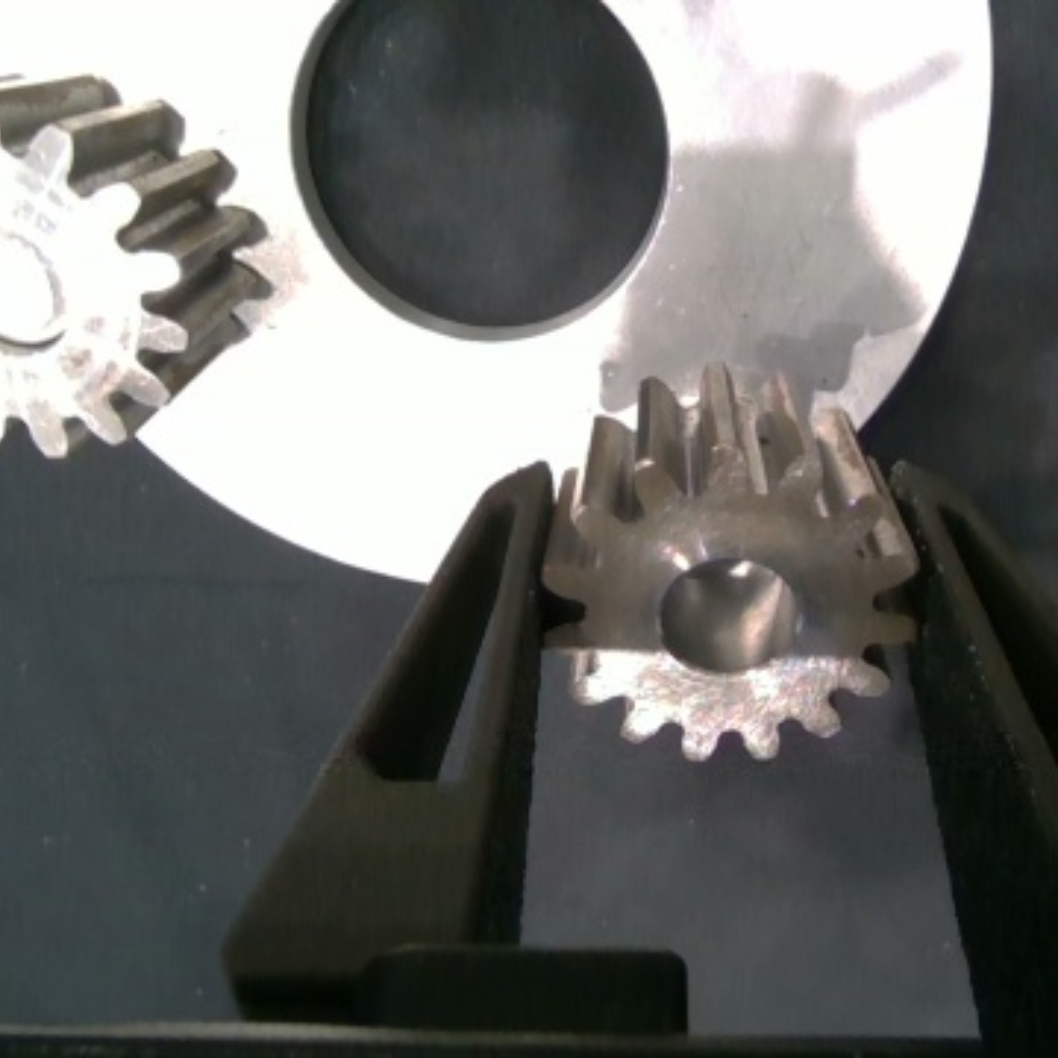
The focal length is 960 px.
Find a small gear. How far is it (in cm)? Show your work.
Location: (39, 236)
Edge pixels: (14, 81), (45, 453)
Size in pixels = sqrt((45 - 14)^2 + (453 - 81)^2) = 373 px
Actual size: about 4.3 cm
Distance from the camera = focal length * actual size / size in pixels = 960 * 4.3 / 373 = 11.1 cm
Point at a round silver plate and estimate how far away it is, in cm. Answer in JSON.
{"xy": [365, 412], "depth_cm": 14.9}
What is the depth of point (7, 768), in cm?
18.8
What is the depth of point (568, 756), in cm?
19.0
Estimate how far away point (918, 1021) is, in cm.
23.7
